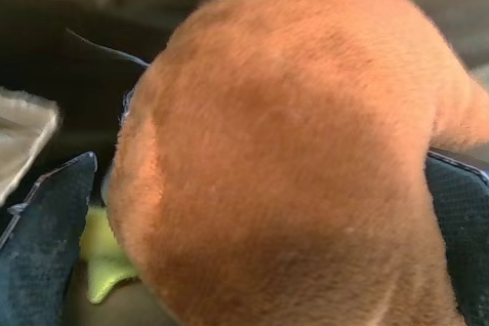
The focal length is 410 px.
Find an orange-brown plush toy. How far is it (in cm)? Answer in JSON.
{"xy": [270, 203], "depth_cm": 7.1}
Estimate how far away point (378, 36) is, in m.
0.081
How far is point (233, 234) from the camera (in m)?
0.075
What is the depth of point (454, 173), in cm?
8.1
